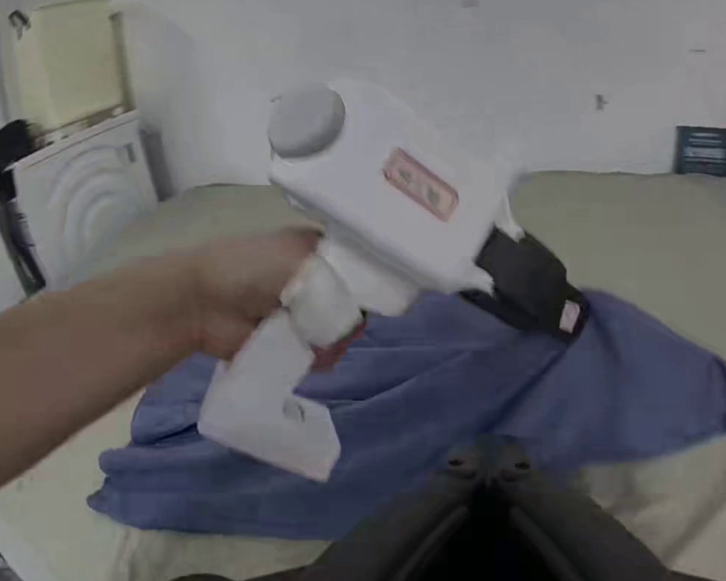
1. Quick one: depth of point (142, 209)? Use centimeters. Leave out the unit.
148.0
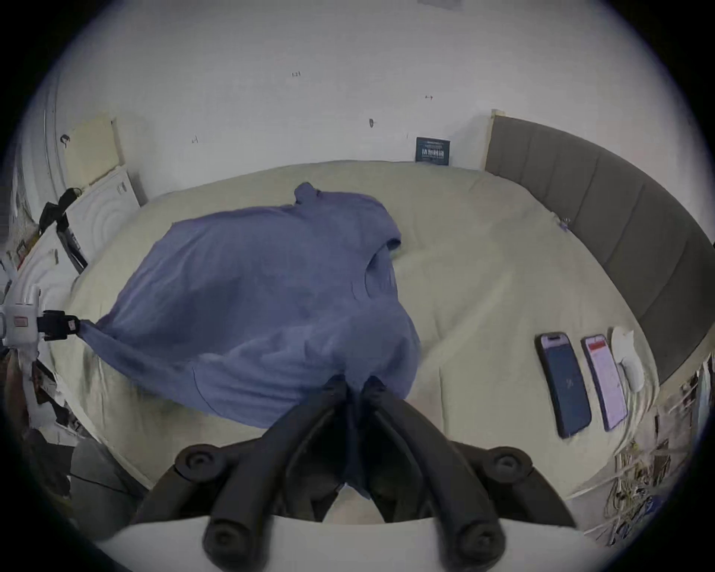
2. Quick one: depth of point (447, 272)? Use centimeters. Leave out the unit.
31.0
